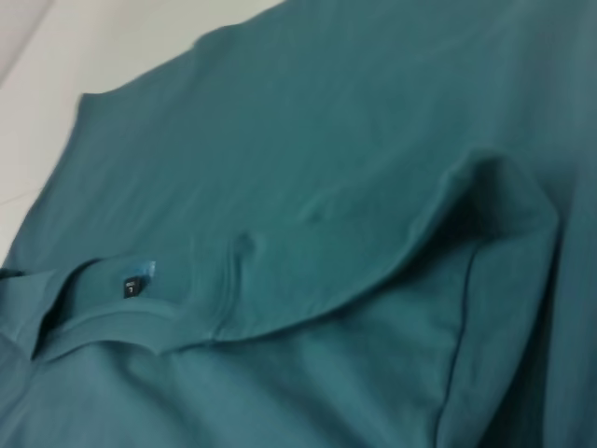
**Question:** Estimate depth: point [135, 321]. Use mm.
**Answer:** 370

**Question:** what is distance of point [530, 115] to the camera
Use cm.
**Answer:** 27.8

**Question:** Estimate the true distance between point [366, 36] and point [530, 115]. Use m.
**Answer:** 0.160

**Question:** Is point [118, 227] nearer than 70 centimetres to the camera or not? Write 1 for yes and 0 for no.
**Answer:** 1

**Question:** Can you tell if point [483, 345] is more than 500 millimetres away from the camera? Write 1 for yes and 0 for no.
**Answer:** 0

